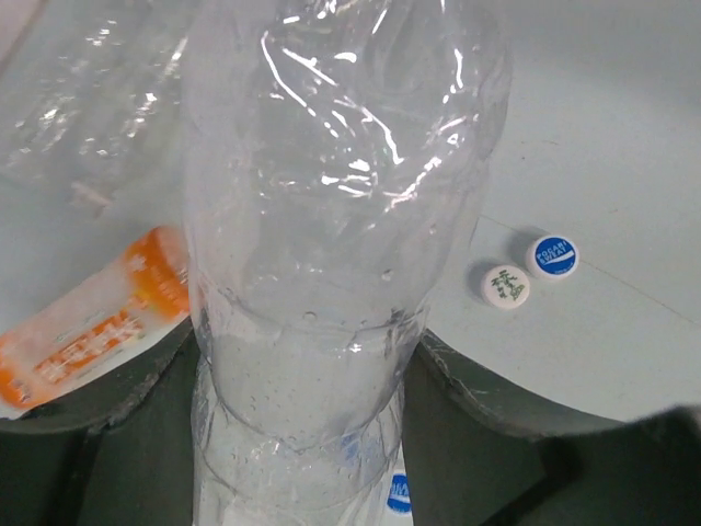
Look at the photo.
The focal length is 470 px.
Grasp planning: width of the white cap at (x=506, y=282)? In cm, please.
3.0 cm.
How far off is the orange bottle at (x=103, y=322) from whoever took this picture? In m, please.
0.322 m.
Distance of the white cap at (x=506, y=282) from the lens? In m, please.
0.310 m.
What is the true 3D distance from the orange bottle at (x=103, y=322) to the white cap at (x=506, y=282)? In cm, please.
27.3 cm.
